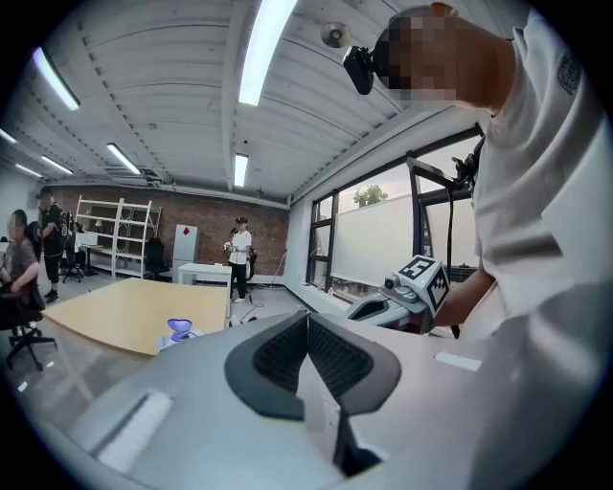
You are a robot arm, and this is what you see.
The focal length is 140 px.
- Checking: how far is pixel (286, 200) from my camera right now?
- approx. 4758 mm
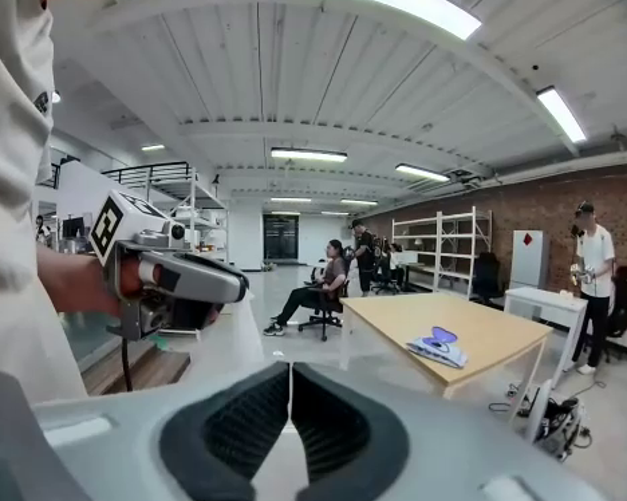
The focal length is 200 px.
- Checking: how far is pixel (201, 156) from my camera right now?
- approx. 3409 mm
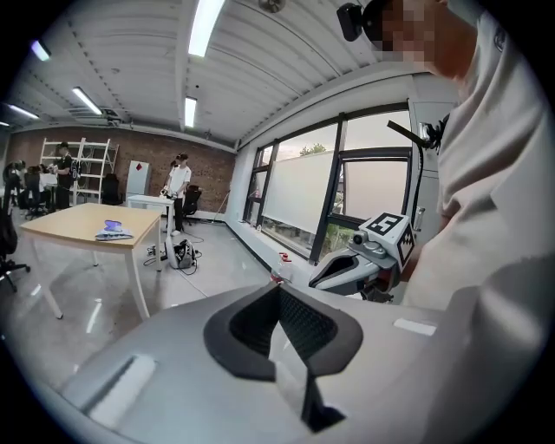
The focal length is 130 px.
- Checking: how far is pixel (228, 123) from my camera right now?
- approx. 2894 mm
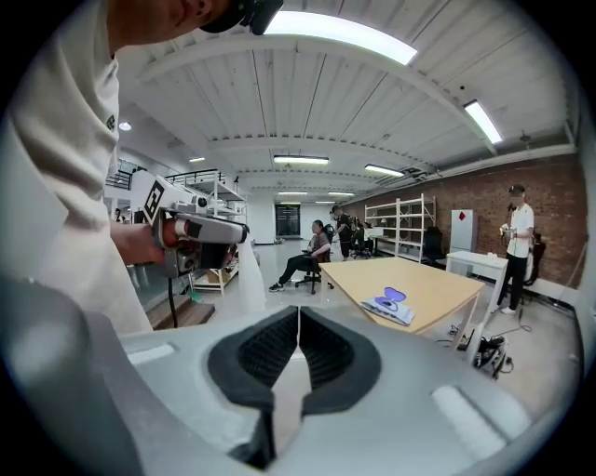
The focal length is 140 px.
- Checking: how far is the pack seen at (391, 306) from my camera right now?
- approx. 504 mm
